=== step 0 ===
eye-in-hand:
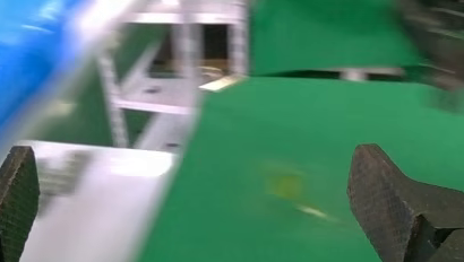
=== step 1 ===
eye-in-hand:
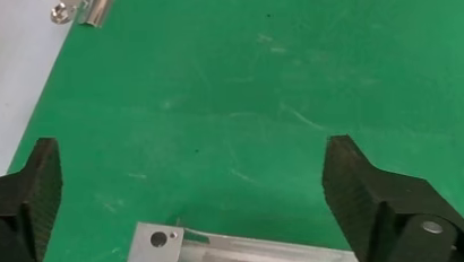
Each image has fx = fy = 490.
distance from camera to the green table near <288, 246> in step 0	0.60 meters
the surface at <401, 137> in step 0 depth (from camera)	0.78 meters
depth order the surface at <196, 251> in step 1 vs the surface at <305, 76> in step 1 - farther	the surface at <305, 76> in step 1
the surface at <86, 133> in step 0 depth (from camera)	2.33 meters
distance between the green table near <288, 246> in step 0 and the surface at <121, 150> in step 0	0.46 meters
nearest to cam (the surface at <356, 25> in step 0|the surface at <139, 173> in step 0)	the surface at <139, 173> in step 0
